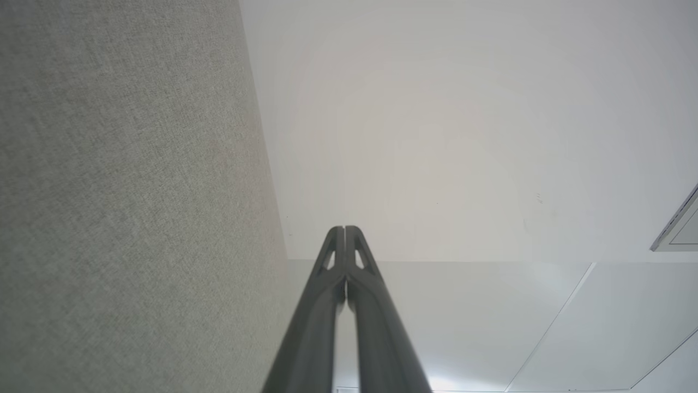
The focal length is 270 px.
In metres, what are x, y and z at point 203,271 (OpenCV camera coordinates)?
(-0.122, 0.073, 0.226)

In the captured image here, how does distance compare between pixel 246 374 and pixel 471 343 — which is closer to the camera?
pixel 246 374

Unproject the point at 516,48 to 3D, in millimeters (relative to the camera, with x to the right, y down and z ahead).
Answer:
(296, -240, 457)

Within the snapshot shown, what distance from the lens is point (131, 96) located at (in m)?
0.156

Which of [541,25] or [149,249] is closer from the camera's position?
[149,249]

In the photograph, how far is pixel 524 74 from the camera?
47.6 centimetres

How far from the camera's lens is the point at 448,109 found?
52.4 cm

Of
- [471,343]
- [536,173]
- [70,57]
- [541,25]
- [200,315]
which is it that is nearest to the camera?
[70,57]

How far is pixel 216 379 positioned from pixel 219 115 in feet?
0.834

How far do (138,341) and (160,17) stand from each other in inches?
8.46

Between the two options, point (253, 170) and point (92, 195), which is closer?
point (92, 195)

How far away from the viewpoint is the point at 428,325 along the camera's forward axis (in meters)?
0.943

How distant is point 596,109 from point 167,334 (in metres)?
0.719

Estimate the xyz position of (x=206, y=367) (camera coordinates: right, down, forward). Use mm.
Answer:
(-126, 163, 235)

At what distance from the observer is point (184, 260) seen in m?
0.203

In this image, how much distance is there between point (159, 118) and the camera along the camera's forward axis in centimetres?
17.9

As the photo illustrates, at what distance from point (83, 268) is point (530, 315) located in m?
1.110

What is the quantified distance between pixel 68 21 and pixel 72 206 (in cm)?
8.9

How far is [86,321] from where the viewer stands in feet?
0.433

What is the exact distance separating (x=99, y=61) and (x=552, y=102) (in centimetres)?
63.5

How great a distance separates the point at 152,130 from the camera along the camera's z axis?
17.2 centimetres

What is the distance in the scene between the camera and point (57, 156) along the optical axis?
0.117 meters

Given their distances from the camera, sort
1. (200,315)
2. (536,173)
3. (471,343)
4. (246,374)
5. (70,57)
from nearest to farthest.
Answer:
(70,57) → (200,315) → (246,374) → (536,173) → (471,343)
